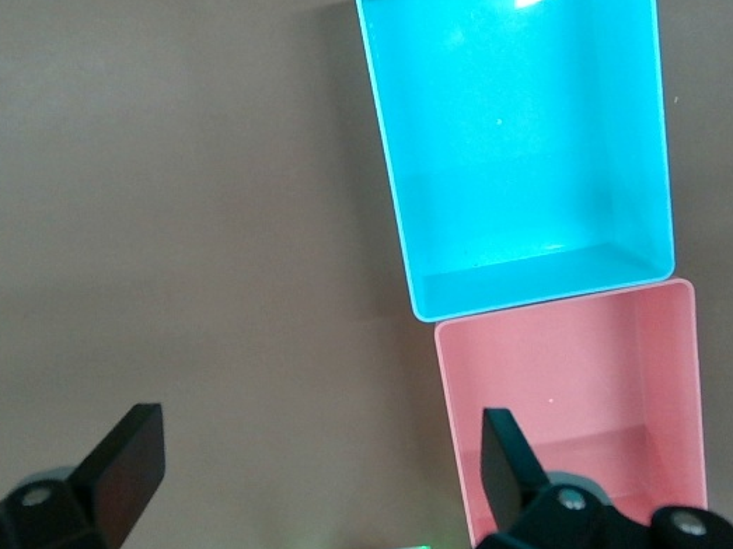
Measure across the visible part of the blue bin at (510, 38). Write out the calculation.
Actual span ≈ 25.5 cm
Edge pixels: (383, 139), (660, 88)
Span in pixels = √((660 − 383)² + (139 − 88)²) = 282 px
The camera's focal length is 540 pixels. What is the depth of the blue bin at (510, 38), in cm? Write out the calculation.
Distance from the camera = focal length × actual span / span in pixels = 540 × 25.5 / 282 = 48.8 cm
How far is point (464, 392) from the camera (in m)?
0.621
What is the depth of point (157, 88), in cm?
55.4
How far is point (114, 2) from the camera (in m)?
0.537
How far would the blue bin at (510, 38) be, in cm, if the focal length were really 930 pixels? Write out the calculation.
Distance from the camera = focal length × actual span / span in pixels = 930 × 25.5 / 282 = 84.1 cm
